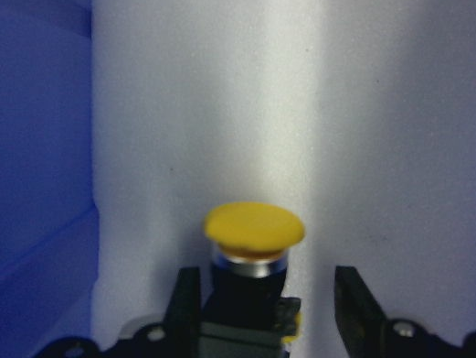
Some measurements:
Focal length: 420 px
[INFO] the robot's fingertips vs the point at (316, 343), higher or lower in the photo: higher
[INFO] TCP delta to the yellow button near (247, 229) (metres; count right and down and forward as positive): -0.01, -0.02, +0.01
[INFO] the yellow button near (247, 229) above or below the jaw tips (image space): above
